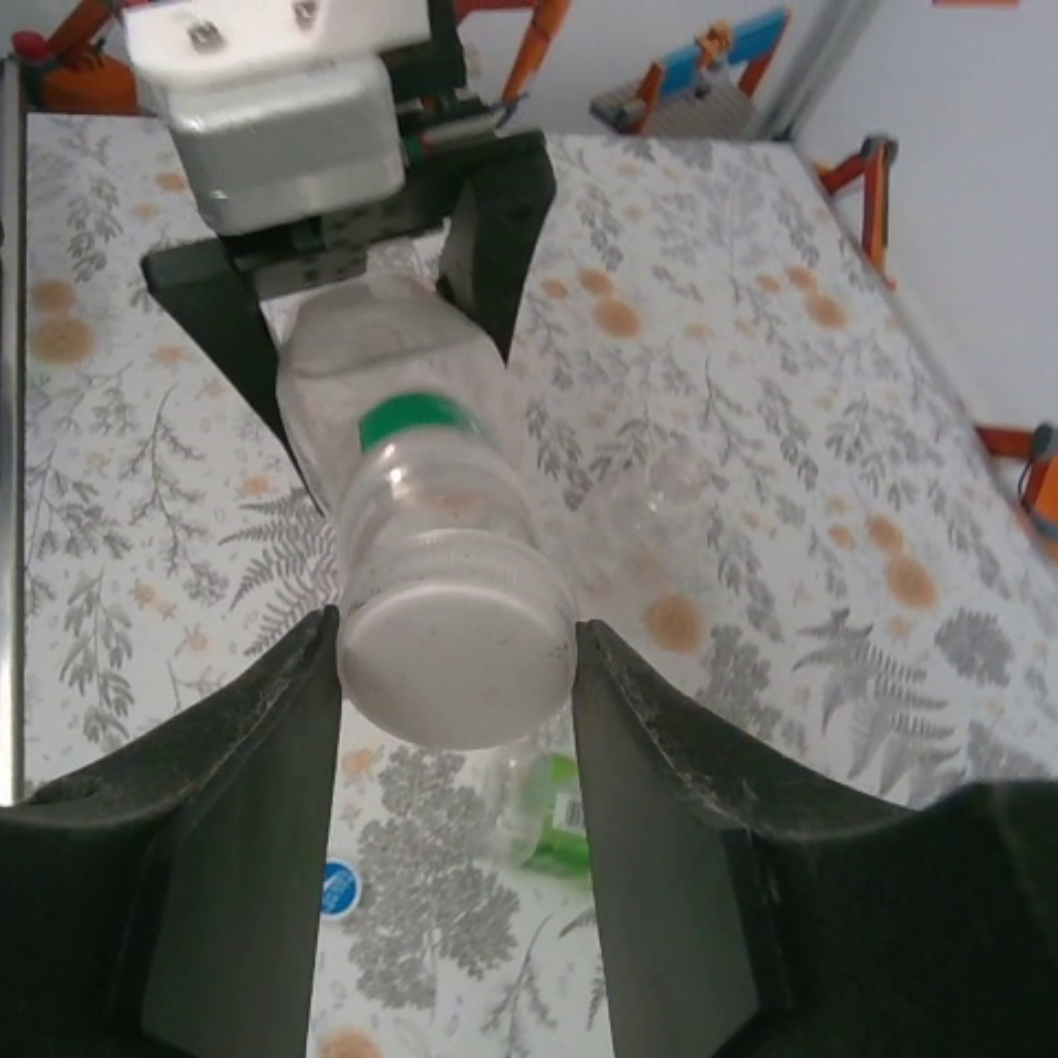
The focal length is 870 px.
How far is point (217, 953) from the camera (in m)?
0.07
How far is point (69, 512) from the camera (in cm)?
50.6
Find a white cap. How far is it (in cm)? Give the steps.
Location: (457, 640)
Edge pixels: (340, 640), (574, 640)
Apparent size = 574 - 340 = 234 px
Real size ≈ 3.6 cm
Distance = focal length * real size / apparent size = 870 * 3.6 / 234 = 13.4 cm
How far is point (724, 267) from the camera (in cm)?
75.3
